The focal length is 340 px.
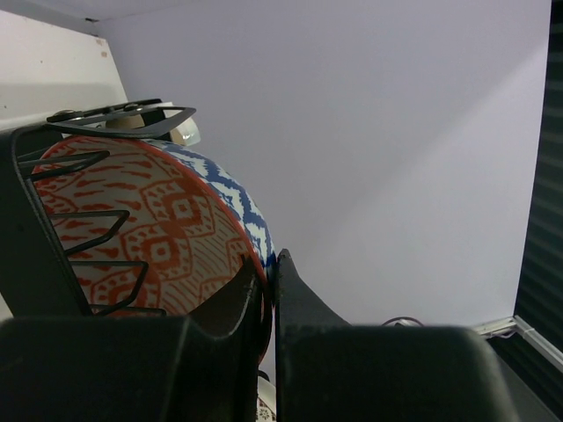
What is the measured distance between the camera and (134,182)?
0.157 metres

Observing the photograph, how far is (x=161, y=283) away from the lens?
7.14 inches

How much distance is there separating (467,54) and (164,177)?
844 millimetres

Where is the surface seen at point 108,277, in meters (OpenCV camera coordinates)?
(-0.093, 0.033, 0.176)

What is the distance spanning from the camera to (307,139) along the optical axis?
786 millimetres

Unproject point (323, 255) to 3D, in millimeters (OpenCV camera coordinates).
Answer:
(96, 111, 913)

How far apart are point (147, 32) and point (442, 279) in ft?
3.220

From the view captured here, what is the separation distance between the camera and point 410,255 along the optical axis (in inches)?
37.78

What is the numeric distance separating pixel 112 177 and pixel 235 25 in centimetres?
62.9

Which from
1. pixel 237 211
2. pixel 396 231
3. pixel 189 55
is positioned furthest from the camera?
pixel 396 231

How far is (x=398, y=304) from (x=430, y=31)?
73.1 cm

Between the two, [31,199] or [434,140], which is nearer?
[31,199]

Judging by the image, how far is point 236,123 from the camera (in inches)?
29.36

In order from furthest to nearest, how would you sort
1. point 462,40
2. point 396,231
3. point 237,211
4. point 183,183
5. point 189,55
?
point 396,231 → point 462,40 → point 189,55 → point 183,183 → point 237,211

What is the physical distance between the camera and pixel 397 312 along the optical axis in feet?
3.408

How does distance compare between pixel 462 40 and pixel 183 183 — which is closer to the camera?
pixel 183 183

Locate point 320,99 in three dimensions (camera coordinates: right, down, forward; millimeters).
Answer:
(74, -252, 756)

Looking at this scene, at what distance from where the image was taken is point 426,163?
0.855 meters

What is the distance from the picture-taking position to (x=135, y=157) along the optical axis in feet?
0.483

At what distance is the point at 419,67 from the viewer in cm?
76.3

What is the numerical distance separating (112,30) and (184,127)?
303 millimetres

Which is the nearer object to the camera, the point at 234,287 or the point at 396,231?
the point at 234,287

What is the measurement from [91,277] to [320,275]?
0.798 meters
